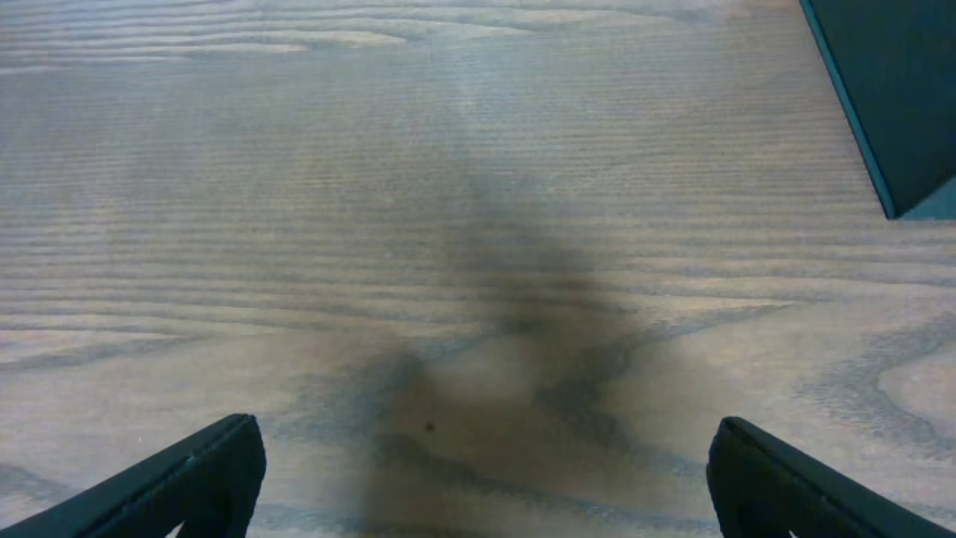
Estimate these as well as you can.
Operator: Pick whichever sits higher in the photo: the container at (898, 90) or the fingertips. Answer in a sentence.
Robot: In the photo, the container at (898, 90) appears higher than the fingertips.
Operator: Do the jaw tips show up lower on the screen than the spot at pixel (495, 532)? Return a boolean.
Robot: False.
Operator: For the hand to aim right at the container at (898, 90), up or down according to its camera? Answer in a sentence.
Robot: For the fingers to point right at the container at (898, 90), the wrist-cam view says move up.
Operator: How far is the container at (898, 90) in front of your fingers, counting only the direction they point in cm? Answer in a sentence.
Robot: The axial distance from the jaws to the container at (898, 90) is 15.4 cm.
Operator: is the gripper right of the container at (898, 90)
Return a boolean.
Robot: false
